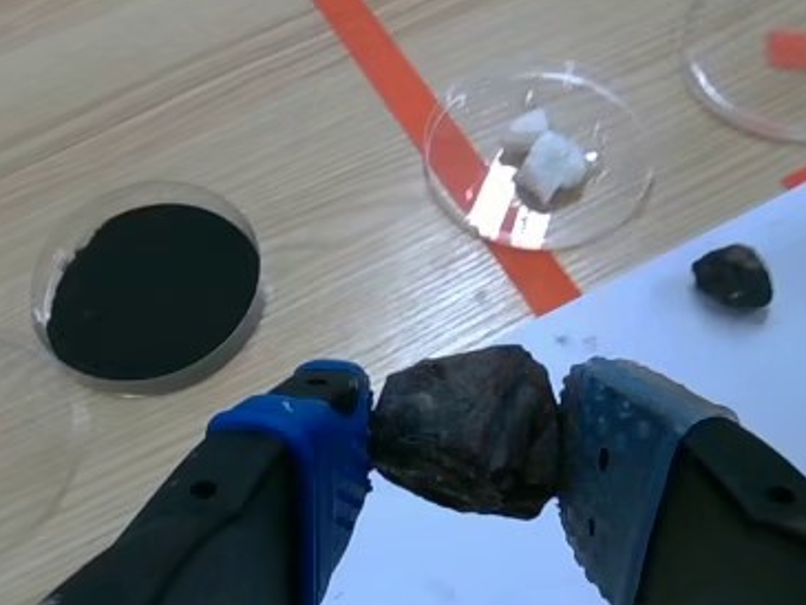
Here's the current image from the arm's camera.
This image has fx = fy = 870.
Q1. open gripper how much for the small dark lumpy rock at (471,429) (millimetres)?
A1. about 30 millimetres

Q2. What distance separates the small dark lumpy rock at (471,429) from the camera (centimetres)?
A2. about 13.4 centimetres

